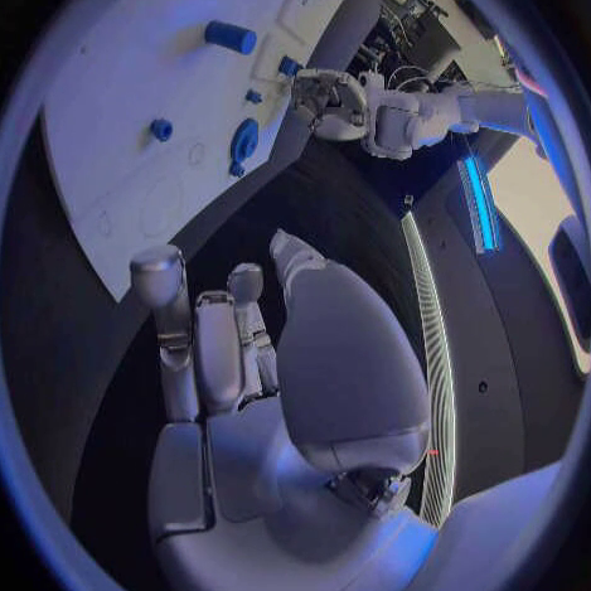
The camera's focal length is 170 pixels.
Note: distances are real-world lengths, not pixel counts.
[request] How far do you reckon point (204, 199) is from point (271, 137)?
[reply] 20.6 cm
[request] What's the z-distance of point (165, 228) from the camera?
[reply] 17.0 cm
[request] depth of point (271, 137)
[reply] 31.5 cm
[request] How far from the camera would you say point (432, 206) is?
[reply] 198.8 cm
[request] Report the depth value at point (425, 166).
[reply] 194.1 cm
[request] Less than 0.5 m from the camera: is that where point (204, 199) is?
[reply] yes
